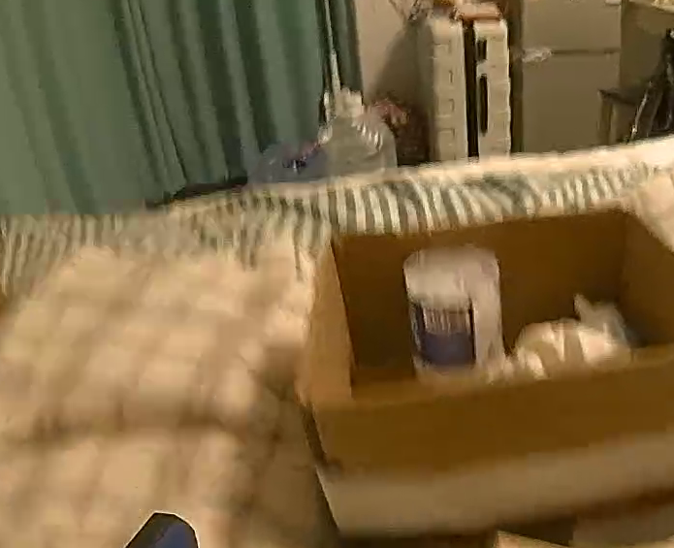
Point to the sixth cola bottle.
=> Not found.
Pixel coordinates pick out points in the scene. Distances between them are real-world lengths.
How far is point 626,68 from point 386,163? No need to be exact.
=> ~108 cm.
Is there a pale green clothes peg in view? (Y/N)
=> N.
